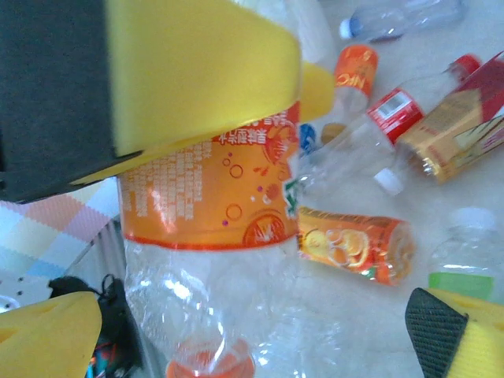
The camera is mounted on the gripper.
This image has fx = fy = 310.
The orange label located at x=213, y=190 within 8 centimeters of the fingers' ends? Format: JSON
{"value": true}
